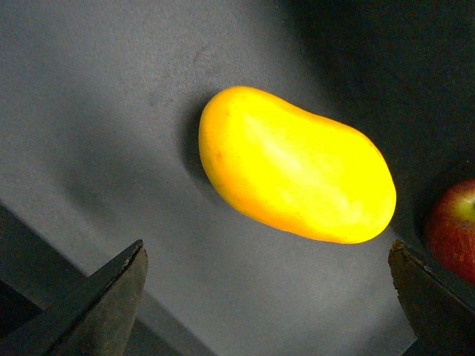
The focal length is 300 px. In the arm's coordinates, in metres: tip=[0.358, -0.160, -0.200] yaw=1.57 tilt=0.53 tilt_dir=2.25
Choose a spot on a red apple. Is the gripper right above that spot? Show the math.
Red apple: pixel (449, 226)
Spot straight below the gripper: (199, 198)
Offset right in the image ~ 0.151 m
Offset up in the image ~ -0.021 m
Image right, in the arm's axes = (cos(yaw), sin(yaw)) = (cos(1.57), sin(1.57)) = (0.001, 1.000)
Image up, in the arm's axes = (-sin(yaw), cos(yaw)) = (-1.000, 0.001)
Move = offset right * image right + offset up * image up = 0.151 * (0.001, 1.000) + (-0.021) * (-1.000, 0.001) = (0.021, 0.151) m
New position = tip + move = (0.358, -0.160) + (0.021, 0.151) = (0.379, -0.009) m
Distance to move = sqrt(0.021**2 + 0.151**2) = 0.152 m
Lined up (within 0.02 m)? 0.152 >= 0.02, so no
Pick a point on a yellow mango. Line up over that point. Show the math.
Yellow mango: pixel (300, 172)
Spot straight below the gripper: (199, 198)
Offset right in the image ~ 0.026 m
Offset up in the image ~ 0.022 m
Image right, in the arm's axes = (cos(yaw), sin(yaw)) = (cos(1.57), sin(1.57)) = (0.001, 1.000)
Image up, in the arm's axes = (-sin(yaw), cos(yaw)) = (-1.000, 0.001)
Move = offset right * image right + offset up * image up = 0.026 * (0.001, 1.000) + 0.022 * (-1.000, 0.001) = (-0.022, 0.026) m
New position = tip + move = (0.358, -0.160) + (-0.022, 0.026) = (0.336, -0.134) m
Distance to move = sqrt((-0.022)**2 + 0.026**2) = 0.034 m
Lined up before moving (within 0.02 m)? 0.034 >= 0.02, so no
